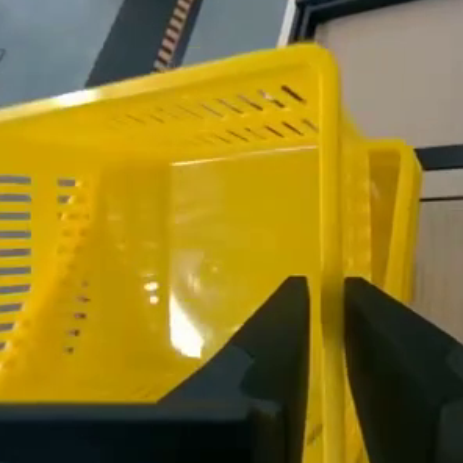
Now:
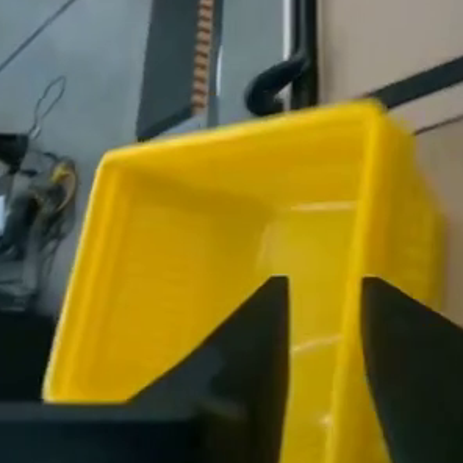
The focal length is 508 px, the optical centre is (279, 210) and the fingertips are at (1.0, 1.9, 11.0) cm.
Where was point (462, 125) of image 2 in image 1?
out of view
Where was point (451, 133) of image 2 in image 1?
[453, 209]
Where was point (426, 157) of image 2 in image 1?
[425, 223]
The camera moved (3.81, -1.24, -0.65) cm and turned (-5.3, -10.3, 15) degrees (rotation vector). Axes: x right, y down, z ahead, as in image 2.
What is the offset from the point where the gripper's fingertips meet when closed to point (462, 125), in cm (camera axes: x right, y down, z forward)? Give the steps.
Same point in image 1: out of view, so can't triangulate
Depth: about 21.1 cm
Right of the camera = (x - centre x) * depth / focal length = (462 - 279) * 21.1 / 508 = 7.6 cm
Down from the camera = (y - centre y) * depth / focal length = (125 - 210) * 21.1 / 508 = -3.5 cm
From the fingertips = (right, down, depth) - fingertips = (7.6, -3.5, 21.1) - (1.0, 1.9, 11.0) = (6.6, -5.4, 10.1) cm
Would closing now pinch that exact spot? no
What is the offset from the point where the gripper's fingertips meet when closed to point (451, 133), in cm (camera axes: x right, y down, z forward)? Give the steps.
Same point in image 1: (453, 209)
Lens distortion: small
Corrected for the turn = (453, 209) rotated by (5.3, 10.3, -15) degrees = (551, 98)
Disparity in x = 551 - 451 = 100 px
Pixels from centre = 551 - 279 = 272 px
Depth = (focal length * move right - pixels from centre * move ahead) / disparity = (508 * 3.81 - 272 * (-0.65)) / 100 = (1935.48 - (-176.8)) / 100 = 2112.28 / 100 = 21.1 cm
Right of the camera = (x - centre x) * depth / focal length = (451 - 279) * 21.1 / 508 = 7.1 cm
Down from the camera = (y - centre y) * depth / focal length = (133 - 210) * 21.1 / 508 = -3.2 cm
From the fingertips = (right, down, depth) - fingertips = (7.1, -3.2, 21.1) - (1.0, 1.9, 11.0) = (6.1, -5.1, 10.1) cm
Would closing now pinch that exact spot? no
